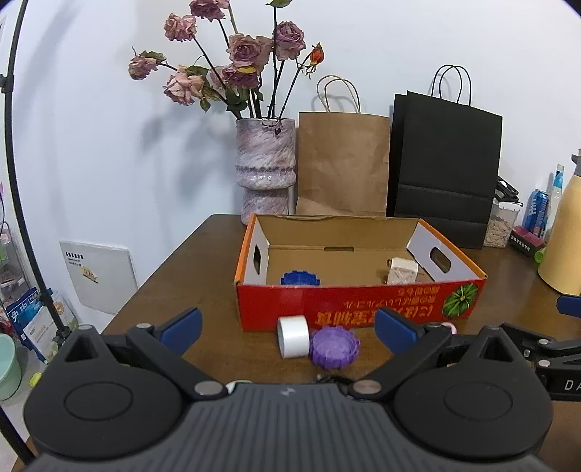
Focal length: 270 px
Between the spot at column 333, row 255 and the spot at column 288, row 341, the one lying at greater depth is the spot at column 333, row 255.
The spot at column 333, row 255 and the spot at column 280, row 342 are 255 millimeters apart.
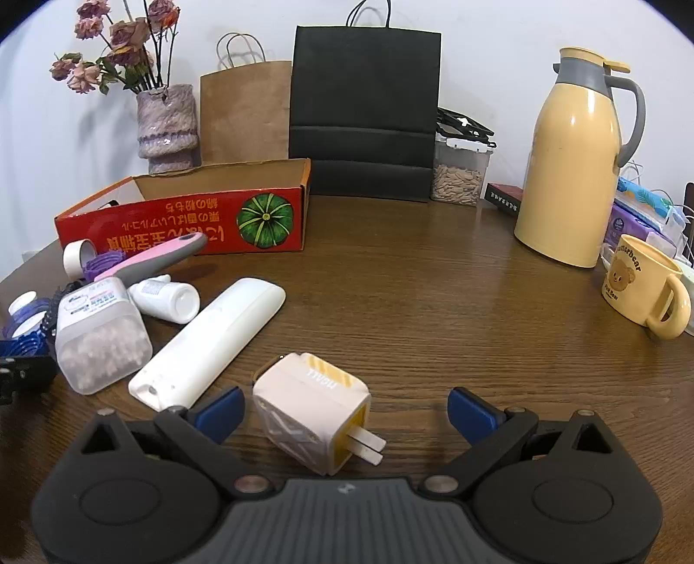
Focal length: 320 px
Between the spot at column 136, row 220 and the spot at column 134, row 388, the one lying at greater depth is the spot at column 136, row 220.
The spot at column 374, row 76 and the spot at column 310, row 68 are 110 millimeters apart.
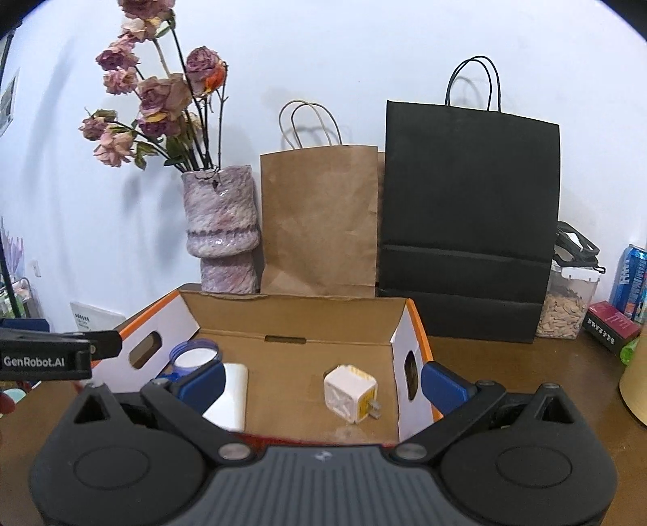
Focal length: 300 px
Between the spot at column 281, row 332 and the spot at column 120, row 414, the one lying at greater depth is the spot at column 281, row 332.
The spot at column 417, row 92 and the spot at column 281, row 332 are 436 millimeters apart.
